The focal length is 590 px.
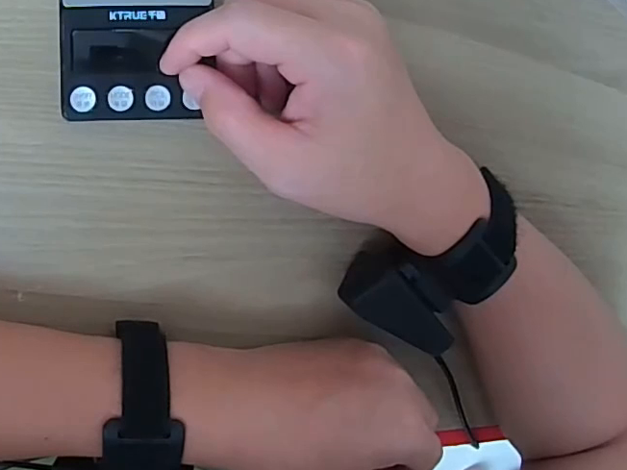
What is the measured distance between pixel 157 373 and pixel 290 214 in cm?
10.8

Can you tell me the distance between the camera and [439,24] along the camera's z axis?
315 mm

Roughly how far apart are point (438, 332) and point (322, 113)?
14.4 centimetres

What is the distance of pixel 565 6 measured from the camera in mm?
347

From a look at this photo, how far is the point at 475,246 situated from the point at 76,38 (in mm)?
207

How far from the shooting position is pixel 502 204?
290 mm

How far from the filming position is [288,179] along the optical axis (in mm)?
246

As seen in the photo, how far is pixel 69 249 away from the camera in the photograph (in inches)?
10.50

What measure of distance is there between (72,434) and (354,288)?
0.503 ft

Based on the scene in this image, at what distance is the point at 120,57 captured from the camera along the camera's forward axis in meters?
0.24

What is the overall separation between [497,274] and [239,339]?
13.8 centimetres

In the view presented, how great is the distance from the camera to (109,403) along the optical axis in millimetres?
228

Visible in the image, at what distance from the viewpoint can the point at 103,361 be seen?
24.1 centimetres

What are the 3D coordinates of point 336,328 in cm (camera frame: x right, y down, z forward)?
(1.4, 5.2, 33.1)

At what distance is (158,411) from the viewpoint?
0.24 meters

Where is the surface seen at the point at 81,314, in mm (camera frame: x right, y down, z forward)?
(-114, 41, 275)

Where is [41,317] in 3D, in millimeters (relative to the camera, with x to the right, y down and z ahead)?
(-133, 42, 269)
